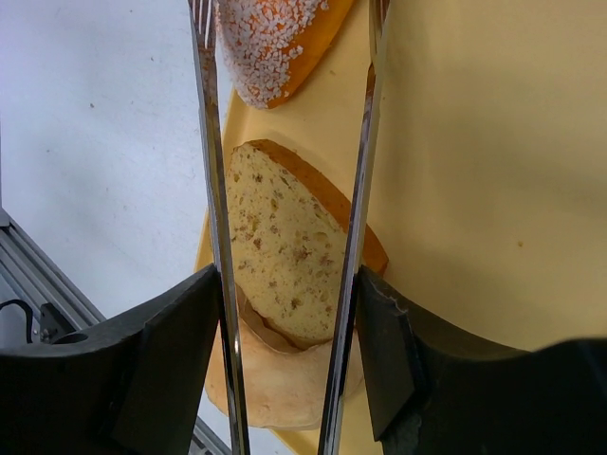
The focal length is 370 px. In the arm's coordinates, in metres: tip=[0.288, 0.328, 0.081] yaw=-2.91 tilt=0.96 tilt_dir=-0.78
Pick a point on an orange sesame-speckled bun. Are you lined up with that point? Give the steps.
Orange sesame-speckled bun: at (275, 40)
Going straight down, the gripper lands at: (337, 260)
Gap right in the picture ≈ -0.021 m
Gap up in the picture ≈ 0.098 m
Picture right, in the arm's axes = (cos(yaw), sin(yaw)) = (cos(-2.91), sin(-2.91)) = (-0.973, -0.230)
Picture up, in the arm's axes = (-sin(yaw), cos(yaw)) = (0.230, -0.973)
Move = gap right · picture right + gap up · picture up = -0.021 · (-0.973, -0.230) + 0.098 · (0.230, -0.973) = (0.043, -0.091) m
Target = tip + move = (0.288, 0.328) + (0.043, -0.091) = (0.331, 0.237) m
Distance to move = √(0.043² + (-0.091)²) = 0.101 m
Lined up (within 0.02 m)? 0.101 ≥ 0.02, so no
